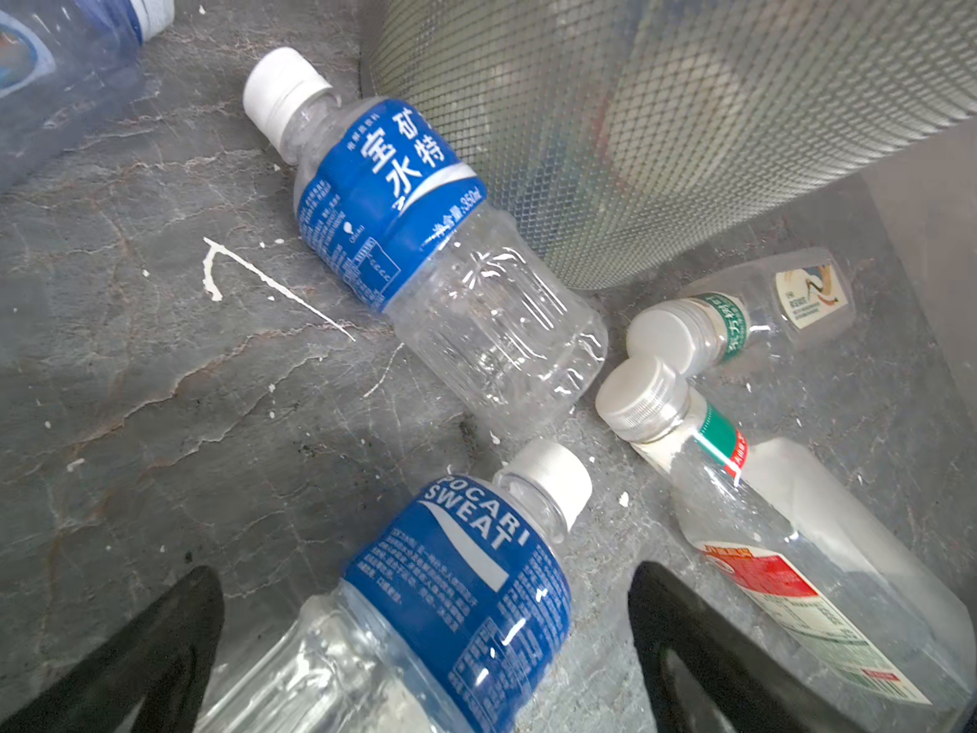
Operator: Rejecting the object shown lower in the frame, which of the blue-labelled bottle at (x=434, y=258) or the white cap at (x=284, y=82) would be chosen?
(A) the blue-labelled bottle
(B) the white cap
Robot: B
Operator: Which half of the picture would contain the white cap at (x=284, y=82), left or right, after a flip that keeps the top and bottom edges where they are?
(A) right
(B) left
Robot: A
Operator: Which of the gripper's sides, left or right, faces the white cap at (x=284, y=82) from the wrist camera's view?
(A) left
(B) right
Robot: A
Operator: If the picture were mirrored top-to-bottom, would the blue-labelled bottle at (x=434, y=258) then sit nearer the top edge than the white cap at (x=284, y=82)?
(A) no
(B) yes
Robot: B
